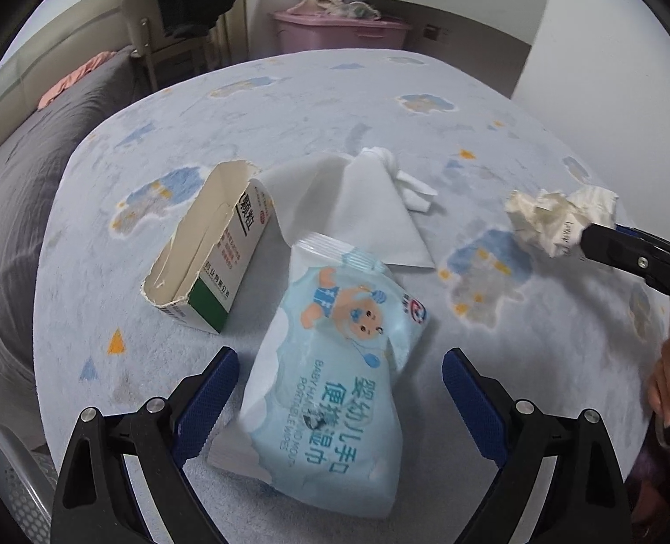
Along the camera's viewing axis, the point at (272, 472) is 0.07m out.
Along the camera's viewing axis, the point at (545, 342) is 0.12m out.
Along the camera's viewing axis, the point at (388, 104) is 0.25m out.
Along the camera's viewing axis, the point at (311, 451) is 0.07m out.
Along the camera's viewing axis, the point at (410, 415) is 0.11m out.
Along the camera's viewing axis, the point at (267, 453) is 0.08m out.
